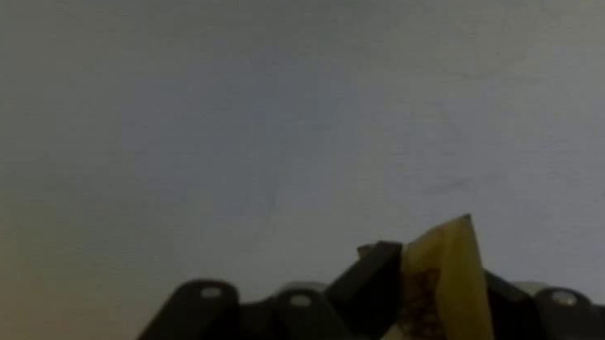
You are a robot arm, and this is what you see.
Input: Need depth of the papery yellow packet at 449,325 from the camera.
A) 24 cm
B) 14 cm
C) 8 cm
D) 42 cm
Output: B
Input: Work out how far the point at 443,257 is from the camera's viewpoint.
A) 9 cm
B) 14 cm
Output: B
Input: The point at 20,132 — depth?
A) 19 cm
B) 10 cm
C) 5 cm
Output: A
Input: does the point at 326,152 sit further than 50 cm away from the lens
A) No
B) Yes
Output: A
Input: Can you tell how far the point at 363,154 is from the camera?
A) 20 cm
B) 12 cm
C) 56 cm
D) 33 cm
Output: A
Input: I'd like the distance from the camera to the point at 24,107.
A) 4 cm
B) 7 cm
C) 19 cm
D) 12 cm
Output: C
